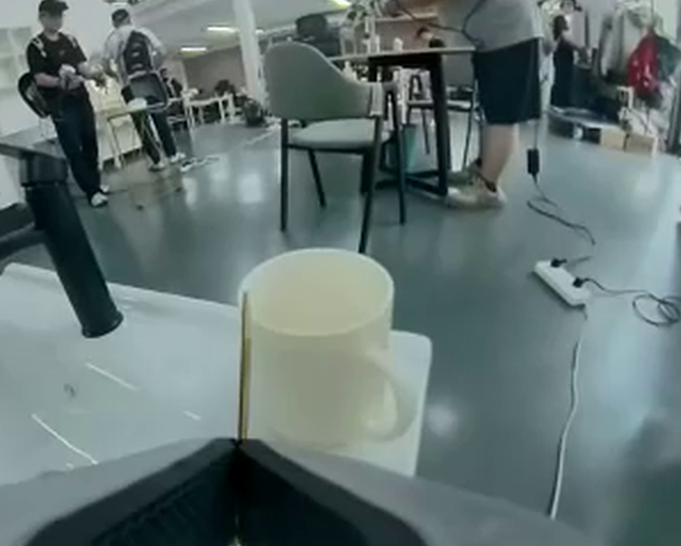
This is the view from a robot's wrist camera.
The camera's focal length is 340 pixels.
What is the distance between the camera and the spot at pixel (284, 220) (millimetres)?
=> 1609 millimetres
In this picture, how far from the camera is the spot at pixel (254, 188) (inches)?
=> 89.7 inches
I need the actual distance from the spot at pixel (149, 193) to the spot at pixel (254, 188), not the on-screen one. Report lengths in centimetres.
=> 96.1 centimetres
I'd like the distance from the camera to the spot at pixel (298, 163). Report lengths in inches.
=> 109.2 inches
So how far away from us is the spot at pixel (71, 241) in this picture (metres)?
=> 0.226 metres
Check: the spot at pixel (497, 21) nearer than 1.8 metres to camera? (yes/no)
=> Yes
